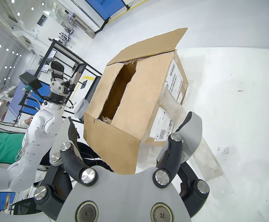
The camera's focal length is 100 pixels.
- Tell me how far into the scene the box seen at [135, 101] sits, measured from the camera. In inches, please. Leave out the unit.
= 10.5
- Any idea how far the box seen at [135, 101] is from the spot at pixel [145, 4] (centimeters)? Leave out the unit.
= 321.0
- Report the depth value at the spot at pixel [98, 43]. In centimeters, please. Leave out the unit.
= 350.5
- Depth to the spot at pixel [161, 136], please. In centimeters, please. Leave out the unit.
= 28.1
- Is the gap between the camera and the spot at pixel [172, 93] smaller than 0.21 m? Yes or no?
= No
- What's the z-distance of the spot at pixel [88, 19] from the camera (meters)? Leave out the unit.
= 3.739
